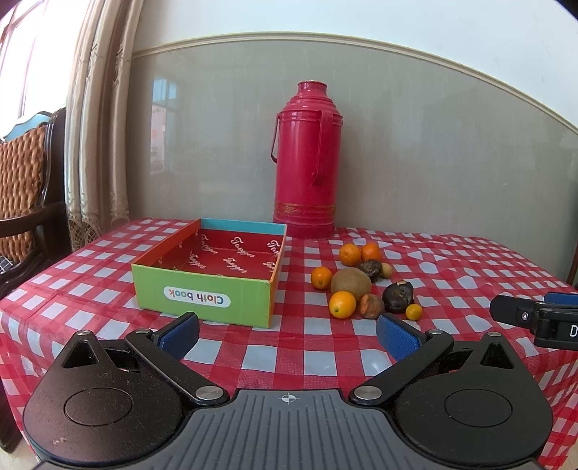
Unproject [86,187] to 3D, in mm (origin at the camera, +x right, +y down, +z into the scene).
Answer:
(-511, -155, 530)

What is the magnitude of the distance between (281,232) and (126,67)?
0.626m

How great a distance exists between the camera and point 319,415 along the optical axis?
0.053m

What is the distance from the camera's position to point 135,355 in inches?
3.04

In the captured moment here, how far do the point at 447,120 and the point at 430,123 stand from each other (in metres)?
0.058

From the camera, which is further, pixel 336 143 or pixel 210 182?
pixel 210 182

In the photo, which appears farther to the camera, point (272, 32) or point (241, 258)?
point (272, 32)

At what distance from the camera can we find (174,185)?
0.666 m

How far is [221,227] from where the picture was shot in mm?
453

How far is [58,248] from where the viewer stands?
0.571 meters

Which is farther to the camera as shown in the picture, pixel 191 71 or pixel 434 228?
pixel 434 228

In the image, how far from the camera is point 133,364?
8.1cm

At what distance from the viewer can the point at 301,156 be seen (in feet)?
1.633

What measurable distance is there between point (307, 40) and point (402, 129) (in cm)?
33.6

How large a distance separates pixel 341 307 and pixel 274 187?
0.446m

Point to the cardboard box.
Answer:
(210, 275)

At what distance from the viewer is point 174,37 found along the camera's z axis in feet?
1.760

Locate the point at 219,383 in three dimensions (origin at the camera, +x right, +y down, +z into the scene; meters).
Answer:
(-0.054, 0.104, 0.188)
